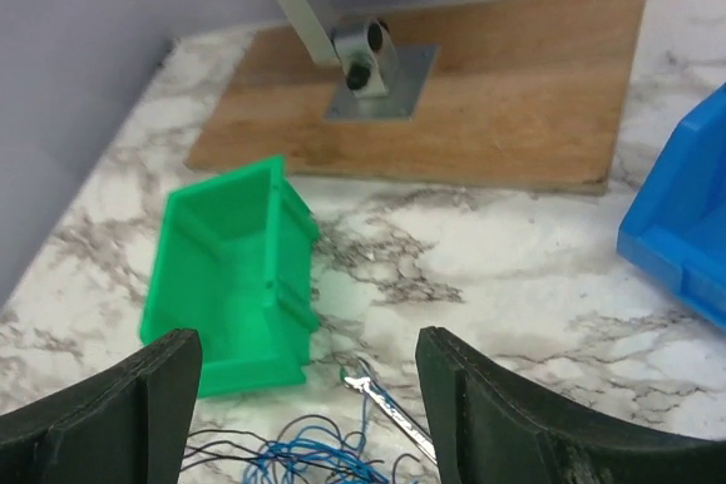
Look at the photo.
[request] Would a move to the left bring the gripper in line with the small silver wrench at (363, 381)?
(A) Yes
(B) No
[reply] (B) No
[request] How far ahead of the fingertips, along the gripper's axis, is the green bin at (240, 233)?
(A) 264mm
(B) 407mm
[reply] (A) 264mm
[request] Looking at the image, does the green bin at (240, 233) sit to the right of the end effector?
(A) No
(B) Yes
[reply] (A) No
